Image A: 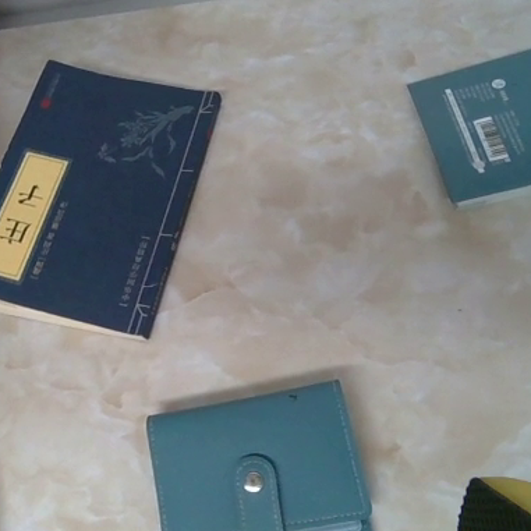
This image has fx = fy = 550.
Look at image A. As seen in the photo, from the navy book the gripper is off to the right.
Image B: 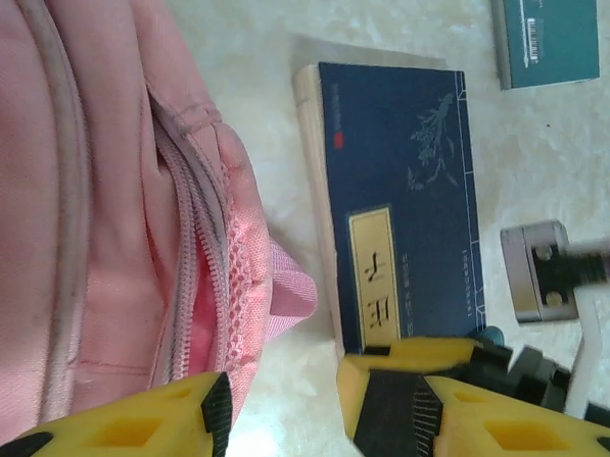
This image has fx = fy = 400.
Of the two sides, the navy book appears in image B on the right.
